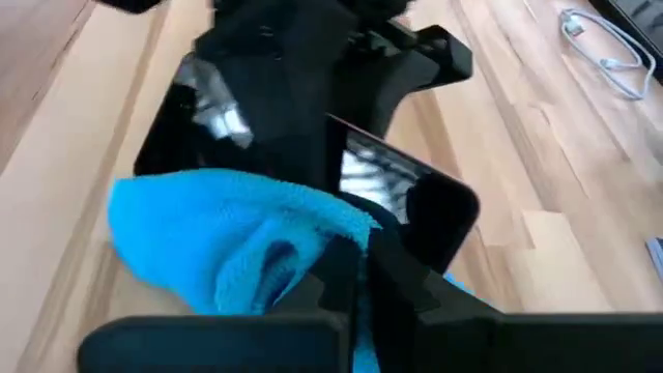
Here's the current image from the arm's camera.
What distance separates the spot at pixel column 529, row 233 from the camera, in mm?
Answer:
Depth: 244 mm.
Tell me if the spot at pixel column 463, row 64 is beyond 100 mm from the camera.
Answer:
Yes.
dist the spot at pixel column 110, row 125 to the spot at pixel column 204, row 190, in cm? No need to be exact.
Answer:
About 13 cm apart.
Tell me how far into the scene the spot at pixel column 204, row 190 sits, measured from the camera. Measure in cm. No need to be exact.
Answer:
It's about 11 cm away.
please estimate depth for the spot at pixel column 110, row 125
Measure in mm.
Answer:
197 mm from the camera.
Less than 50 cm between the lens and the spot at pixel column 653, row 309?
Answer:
Yes.
